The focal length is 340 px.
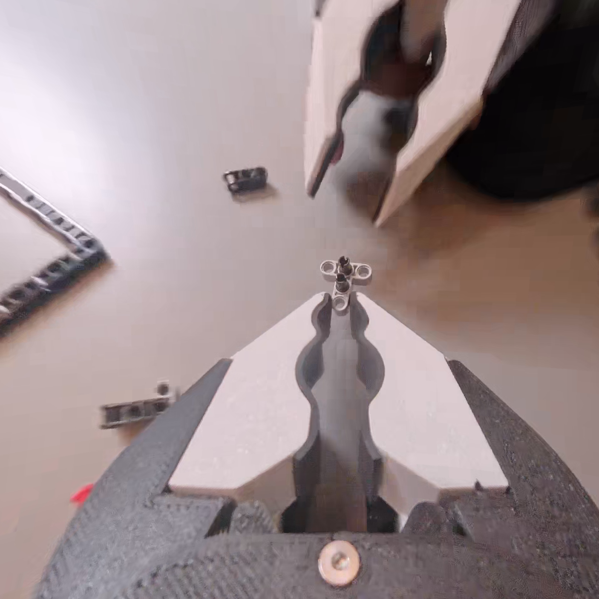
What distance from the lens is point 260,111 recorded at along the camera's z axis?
0.740 feet

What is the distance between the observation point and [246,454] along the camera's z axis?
0.227 ft

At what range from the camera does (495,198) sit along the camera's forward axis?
8.93 inches

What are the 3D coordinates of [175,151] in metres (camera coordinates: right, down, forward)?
(-0.064, -0.077, 0.202)

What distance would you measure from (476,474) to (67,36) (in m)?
0.291

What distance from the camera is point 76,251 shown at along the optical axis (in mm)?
163

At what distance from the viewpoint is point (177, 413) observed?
8.1 centimetres

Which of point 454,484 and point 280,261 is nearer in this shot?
point 454,484

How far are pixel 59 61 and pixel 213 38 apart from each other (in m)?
0.089

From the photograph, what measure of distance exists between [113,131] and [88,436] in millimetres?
153

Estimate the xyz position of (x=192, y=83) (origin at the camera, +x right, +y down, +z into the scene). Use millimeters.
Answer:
(-60, -126, 226)

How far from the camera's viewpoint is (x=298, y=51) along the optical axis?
25.5 cm

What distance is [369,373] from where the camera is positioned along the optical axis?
0.103m

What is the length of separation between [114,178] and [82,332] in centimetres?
8.1

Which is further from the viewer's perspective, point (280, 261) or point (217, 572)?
point (280, 261)

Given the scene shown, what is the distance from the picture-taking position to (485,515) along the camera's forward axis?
0.175 feet

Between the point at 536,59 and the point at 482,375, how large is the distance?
22.8cm

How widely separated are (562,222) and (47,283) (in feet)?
1.002

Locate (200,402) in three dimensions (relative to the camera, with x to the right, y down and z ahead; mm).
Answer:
(-23, 25, 84)

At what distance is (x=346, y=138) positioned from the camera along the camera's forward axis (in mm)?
229
